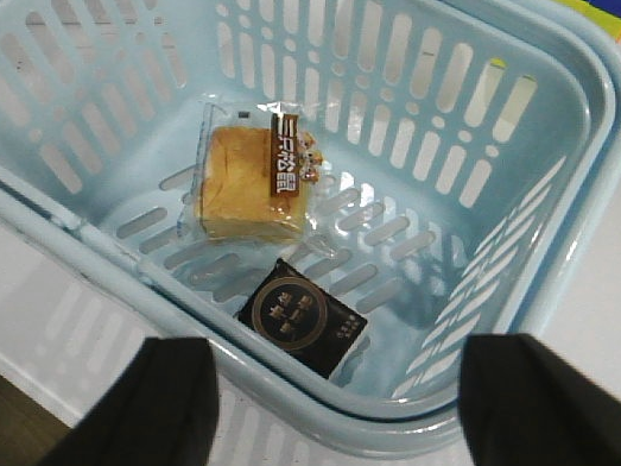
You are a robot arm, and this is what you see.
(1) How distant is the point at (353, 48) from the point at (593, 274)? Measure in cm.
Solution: ~23.9 cm
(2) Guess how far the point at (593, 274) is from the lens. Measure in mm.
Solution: ~424 mm
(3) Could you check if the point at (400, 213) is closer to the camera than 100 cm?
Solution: yes
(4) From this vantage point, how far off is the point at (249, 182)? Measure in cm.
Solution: ~39.8 cm
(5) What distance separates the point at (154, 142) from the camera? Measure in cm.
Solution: ~45.8 cm
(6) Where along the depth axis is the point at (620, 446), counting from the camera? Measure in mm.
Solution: ~75 mm
